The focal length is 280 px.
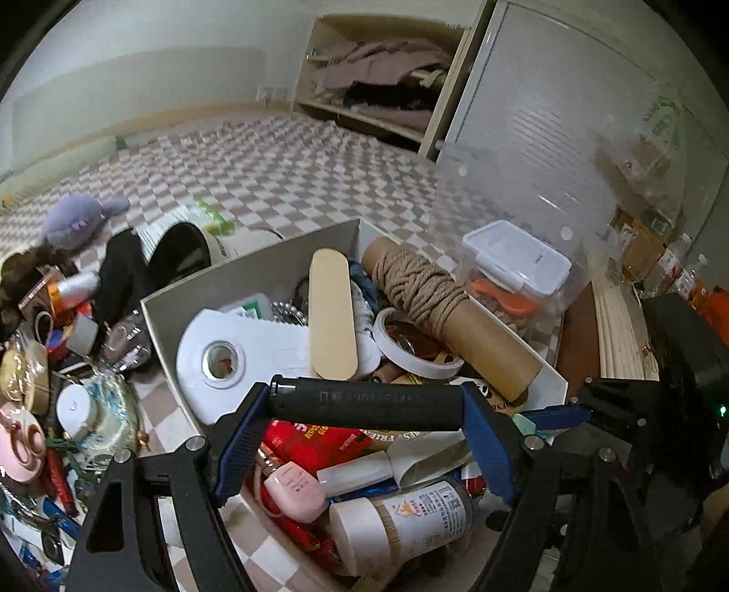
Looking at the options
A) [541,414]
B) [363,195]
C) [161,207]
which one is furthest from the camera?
[363,195]

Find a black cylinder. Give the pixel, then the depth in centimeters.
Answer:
[369,405], 10.2 centimeters

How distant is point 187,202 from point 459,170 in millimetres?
456

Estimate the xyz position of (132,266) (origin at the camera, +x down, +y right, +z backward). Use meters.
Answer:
(-0.056, -0.282, -0.257)

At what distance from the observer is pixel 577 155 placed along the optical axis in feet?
1.897

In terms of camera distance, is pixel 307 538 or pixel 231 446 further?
pixel 307 538

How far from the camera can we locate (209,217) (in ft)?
1.162

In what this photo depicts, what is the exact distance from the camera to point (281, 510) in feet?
0.466

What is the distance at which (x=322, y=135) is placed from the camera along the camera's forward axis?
91.1 centimetres

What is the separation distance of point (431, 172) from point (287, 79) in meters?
0.908

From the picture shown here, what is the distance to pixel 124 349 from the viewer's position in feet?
0.630

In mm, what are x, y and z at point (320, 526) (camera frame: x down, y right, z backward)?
(148, -29, -151)

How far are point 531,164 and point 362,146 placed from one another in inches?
23.26

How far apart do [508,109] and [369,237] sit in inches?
32.01

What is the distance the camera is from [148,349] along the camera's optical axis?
20.1 cm

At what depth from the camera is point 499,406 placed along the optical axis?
0.648 feet

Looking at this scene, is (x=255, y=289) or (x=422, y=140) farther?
(x=422, y=140)

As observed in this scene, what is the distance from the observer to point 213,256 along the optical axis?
252 millimetres
